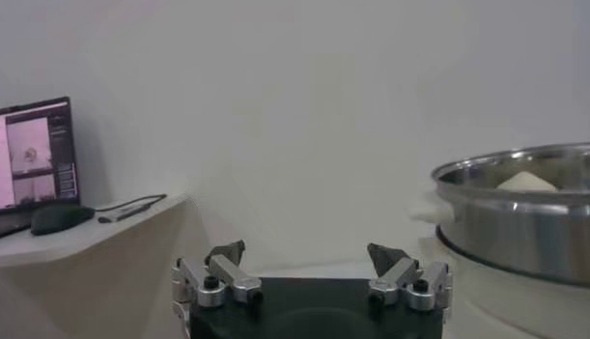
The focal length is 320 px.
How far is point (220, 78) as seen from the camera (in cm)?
68.7

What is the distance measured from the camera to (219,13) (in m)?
0.672

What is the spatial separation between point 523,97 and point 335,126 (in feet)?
1.192

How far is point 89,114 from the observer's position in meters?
0.742

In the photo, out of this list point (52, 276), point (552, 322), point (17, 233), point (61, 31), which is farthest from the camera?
point (52, 276)

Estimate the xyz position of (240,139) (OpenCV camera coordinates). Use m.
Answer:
(-0.118, -0.065, 0.696)

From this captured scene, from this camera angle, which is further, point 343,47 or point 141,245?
point 141,245

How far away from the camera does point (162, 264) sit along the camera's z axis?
2.501 feet

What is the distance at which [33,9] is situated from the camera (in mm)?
737

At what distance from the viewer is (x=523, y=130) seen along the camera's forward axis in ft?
1.997

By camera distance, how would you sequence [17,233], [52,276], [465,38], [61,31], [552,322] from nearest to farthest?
[552,322] < [17,233] < [465,38] < [61,31] < [52,276]

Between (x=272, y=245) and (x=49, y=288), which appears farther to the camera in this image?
(x=49, y=288)

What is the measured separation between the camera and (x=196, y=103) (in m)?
0.701

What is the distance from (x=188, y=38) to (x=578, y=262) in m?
0.725

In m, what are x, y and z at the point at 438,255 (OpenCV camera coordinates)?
(0.157, 0.094, 0.346)

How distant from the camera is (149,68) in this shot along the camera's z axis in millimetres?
708

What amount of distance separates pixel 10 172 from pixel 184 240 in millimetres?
426

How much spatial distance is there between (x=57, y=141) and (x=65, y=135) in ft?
0.076

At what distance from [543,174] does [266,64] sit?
520 millimetres

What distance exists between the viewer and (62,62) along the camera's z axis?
739mm

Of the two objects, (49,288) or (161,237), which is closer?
(161,237)

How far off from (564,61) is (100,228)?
33.59 inches

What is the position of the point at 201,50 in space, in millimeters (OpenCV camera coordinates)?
(-203, -257, 686)
